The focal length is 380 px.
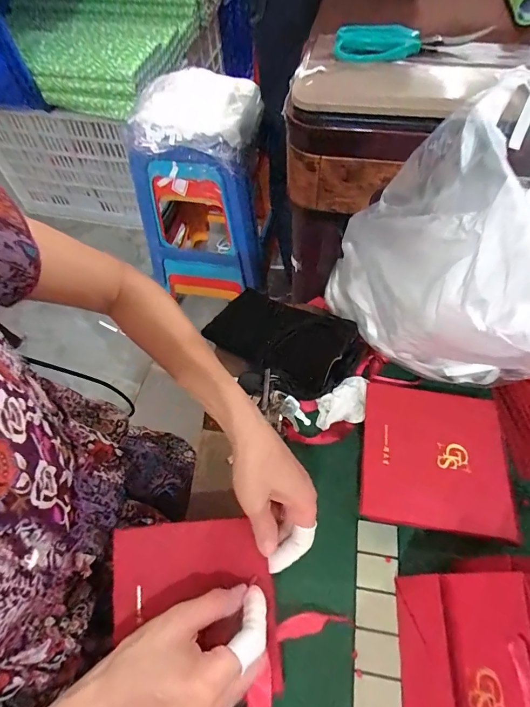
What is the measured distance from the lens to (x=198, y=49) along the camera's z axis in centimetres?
156.4

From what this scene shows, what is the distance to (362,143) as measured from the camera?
0.374 m

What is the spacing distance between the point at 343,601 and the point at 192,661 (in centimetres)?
15.8

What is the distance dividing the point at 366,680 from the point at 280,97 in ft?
3.541

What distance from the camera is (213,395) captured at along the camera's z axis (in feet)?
1.137

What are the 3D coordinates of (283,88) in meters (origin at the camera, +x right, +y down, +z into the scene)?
(0.043, -0.630, 0.904)

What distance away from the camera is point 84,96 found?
107.0cm

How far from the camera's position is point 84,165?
50.37 inches

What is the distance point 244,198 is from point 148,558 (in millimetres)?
779

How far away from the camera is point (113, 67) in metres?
1.072

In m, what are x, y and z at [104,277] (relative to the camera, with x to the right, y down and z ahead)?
(-0.163, -0.078, 0.387)

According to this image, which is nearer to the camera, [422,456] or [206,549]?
[206,549]

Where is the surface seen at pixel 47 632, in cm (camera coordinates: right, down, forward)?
(-16.9, 21.7, 29.6)

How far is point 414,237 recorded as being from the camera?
0.359 m

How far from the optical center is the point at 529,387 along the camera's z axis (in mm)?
395

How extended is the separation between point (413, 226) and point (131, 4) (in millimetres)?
1665

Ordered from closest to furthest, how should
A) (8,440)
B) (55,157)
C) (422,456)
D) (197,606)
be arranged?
(8,440), (197,606), (422,456), (55,157)

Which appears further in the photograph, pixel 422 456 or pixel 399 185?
pixel 422 456

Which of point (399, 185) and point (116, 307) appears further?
point (116, 307)

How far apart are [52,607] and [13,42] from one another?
1.392 m

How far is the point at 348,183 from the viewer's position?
0.412 metres

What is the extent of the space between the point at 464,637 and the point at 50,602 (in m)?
0.317

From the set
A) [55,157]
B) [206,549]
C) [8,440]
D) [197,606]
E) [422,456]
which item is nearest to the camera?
[8,440]
